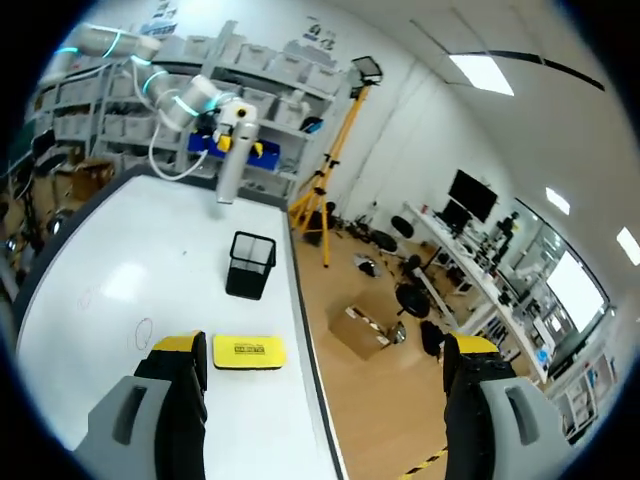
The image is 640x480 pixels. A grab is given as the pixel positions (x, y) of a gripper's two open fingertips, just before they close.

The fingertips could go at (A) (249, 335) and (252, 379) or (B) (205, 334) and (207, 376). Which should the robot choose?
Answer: A

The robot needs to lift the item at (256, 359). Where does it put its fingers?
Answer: [[236, 333], [264, 378]]

